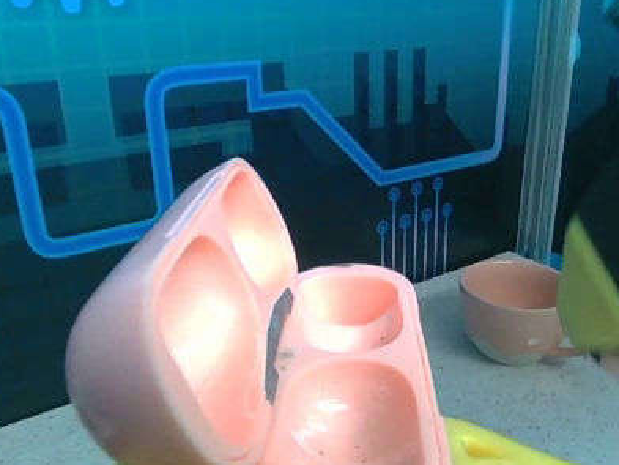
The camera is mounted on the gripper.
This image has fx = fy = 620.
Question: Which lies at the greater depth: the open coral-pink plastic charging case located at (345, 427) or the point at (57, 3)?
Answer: point at (57, 3)

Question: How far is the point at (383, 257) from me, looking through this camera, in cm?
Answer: 76.6

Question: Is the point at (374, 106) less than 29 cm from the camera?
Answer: no

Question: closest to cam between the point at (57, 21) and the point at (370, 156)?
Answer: point at (57, 21)

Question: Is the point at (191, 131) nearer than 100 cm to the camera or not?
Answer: yes

